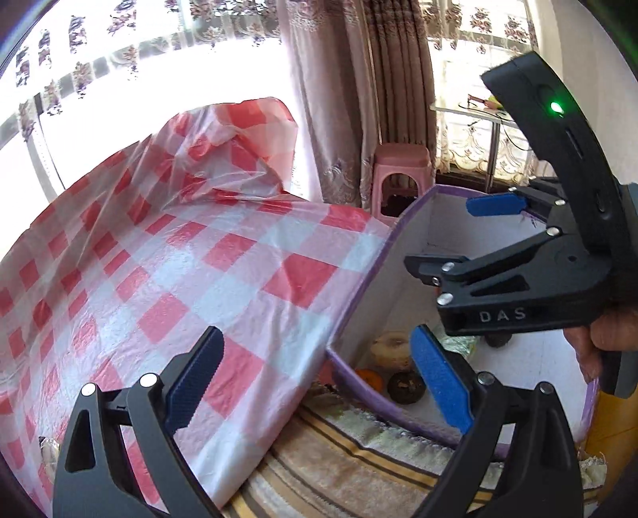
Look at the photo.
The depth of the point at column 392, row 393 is 21.9cm.
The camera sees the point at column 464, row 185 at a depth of 145.6cm.
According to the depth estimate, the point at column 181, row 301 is 23.3cm from the camera.
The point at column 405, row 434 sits 13.0cm from the camera.
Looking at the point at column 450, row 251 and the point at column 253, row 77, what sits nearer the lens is the point at column 450, row 251.
